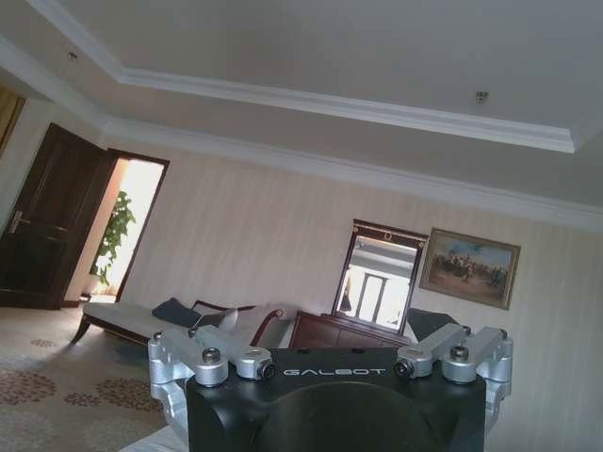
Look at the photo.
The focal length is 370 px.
Query: What is the distance between the camera and the surface at column 481, row 306? No need to be exact.
Result: 324 centimetres
Query: Estimate how far from the lens the surface at column 48, row 134 is. No need to be exact.
Result: 366 centimetres
Query: what depth is the surface at column 509, row 86 at
No need to be exact.
Result: 223 centimetres
Query: What distance is the surface at column 334, row 289 from the camera at? No need to be exact.
Result: 354 centimetres
Query: From the camera, how far is the surface at column 574, row 396? No need to be exact.
Result: 295 centimetres
Query: What's the range from the camera to the surface at column 74, row 437? No need to be exact.
Result: 181 centimetres
Query: From the camera, how far is the surface at column 497, row 194? No need to be exact.
Result: 342 centimetres
Query: What is the distance between the surface at column 509, row 86 and the surface at column 497, row 194, measured point to point? No need to be exact.
Result: 142 centimetres
